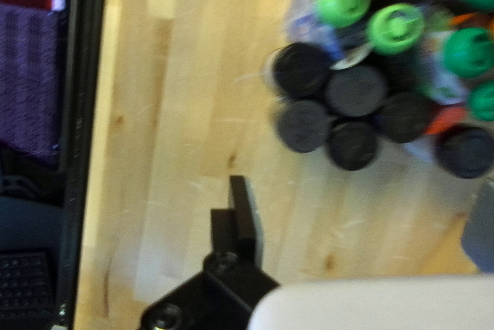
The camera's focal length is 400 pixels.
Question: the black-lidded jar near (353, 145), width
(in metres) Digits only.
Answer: 0.043

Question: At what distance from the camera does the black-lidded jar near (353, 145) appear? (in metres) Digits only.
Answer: 0.335

